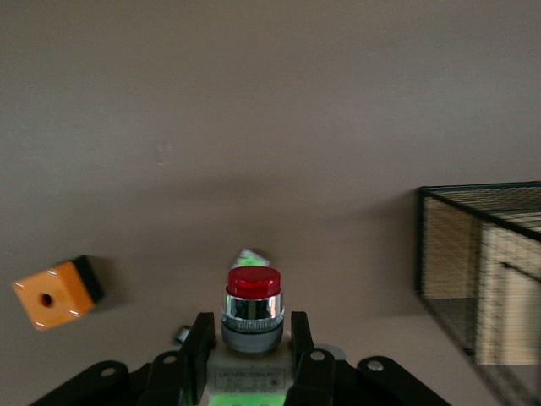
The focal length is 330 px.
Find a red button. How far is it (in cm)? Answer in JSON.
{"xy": [250, 282], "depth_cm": 13.6}
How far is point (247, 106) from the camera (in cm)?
44.7
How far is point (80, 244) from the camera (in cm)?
50.8
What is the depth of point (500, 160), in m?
0.435
